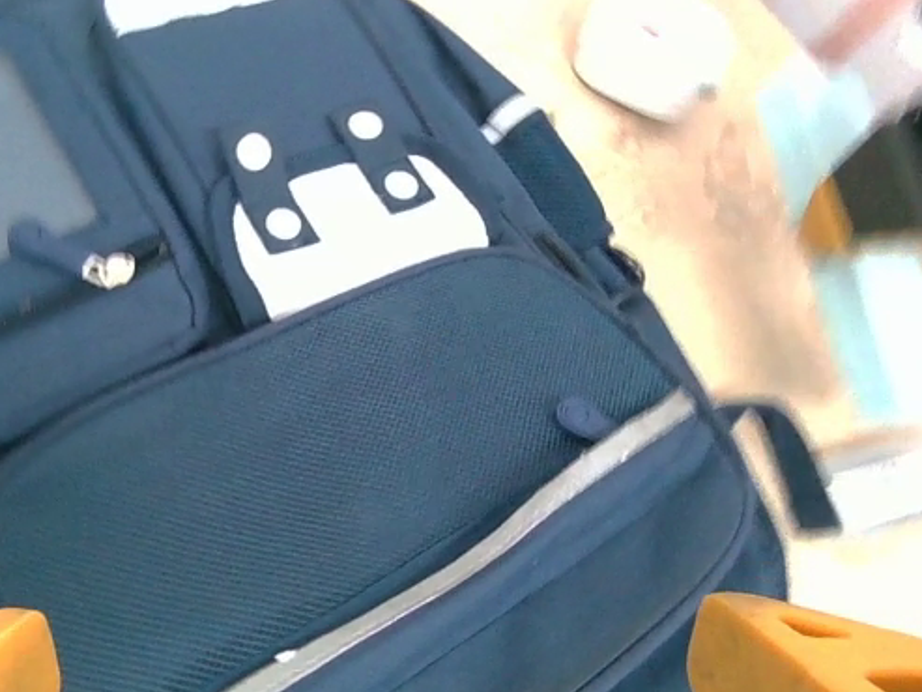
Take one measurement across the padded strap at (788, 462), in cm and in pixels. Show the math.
Actual size ≈ 7.8 cm
Opposite edges: (747, 402), (836, 530)
Apparent size = √((836 − 747)² + (530 − 402)²) = 156 px
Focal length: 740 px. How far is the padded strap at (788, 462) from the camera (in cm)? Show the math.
Depth = focal length × actual size ÷ apparent size = 740 × 7.8 ÷ 156 = 37.0 cm
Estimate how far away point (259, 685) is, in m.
0.200
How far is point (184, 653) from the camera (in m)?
0.206
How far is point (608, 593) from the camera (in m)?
0.227
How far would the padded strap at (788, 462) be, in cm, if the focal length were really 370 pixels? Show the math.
Depth = focal length × actual size ÷ apparent size = 370 × 7.8 ÷ 156 = 18.5 cm
